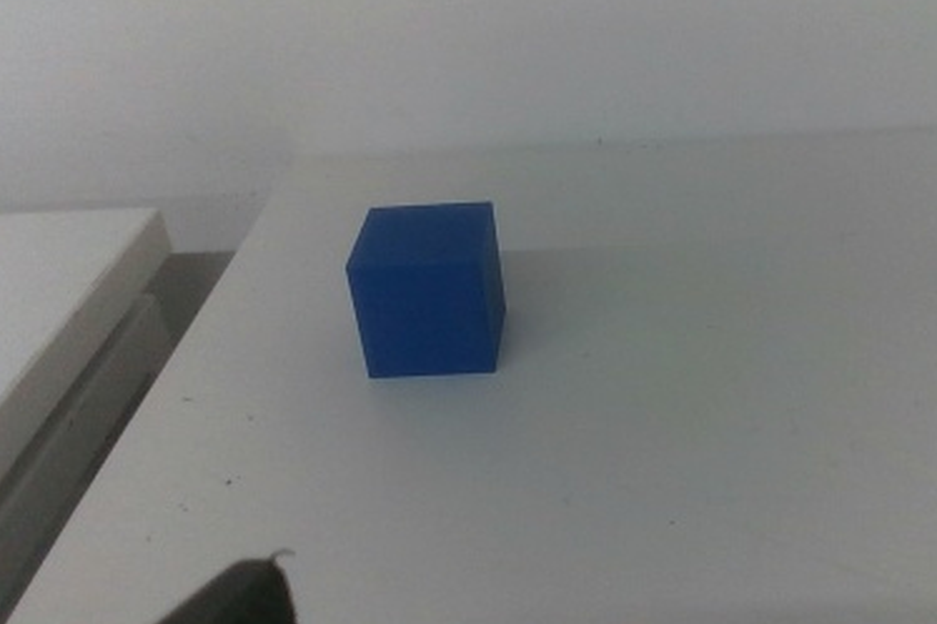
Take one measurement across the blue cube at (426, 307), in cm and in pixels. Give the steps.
Actual span ~ 6.7 cm
Opposite edges: (421, 207), (430, 375)
Span in the image = sqrt((430 - 421)**2 + (375 - 207)**2) = 168 px
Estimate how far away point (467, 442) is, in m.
0.402
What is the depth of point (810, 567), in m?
0.340
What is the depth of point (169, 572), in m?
0.355
